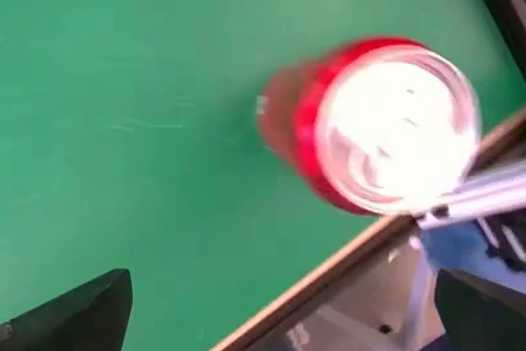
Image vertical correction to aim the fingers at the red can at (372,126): up
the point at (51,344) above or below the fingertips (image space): below
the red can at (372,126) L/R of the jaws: right
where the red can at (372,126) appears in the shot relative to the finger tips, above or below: above
